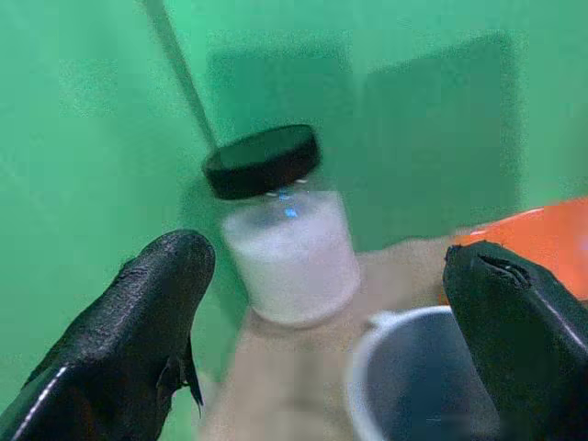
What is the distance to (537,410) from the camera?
67 millimetres

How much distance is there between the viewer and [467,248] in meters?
0.093

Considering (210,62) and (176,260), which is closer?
(176,260)

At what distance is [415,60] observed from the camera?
33.7 cm

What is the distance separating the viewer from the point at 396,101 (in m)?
0.355

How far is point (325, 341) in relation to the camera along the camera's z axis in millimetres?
339

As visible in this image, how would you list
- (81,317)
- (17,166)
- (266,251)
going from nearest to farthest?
(81,317) < (17,166) < (266,251)

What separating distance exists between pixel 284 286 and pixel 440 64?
0.245m

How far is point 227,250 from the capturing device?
38.1 cm

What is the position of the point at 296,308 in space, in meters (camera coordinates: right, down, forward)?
(0.001, 0.081, 0.351)

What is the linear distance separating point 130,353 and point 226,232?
0.280m

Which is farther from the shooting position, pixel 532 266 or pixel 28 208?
pixel 28 208

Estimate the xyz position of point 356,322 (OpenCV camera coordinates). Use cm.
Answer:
(5.6, 9.4, 34.8)

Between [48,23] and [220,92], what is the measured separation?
0.504ft

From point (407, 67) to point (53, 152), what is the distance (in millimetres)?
291

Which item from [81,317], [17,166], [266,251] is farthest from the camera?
[266,251]

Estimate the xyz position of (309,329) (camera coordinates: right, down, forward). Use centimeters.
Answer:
(1.3, 10.2, 35.7)

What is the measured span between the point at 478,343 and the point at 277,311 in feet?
0.935

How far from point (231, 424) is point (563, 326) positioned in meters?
0.279

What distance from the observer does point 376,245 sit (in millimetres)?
428

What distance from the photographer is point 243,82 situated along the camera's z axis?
364mm

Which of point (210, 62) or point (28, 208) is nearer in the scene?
point (28, 208)

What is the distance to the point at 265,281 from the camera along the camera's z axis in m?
0.343
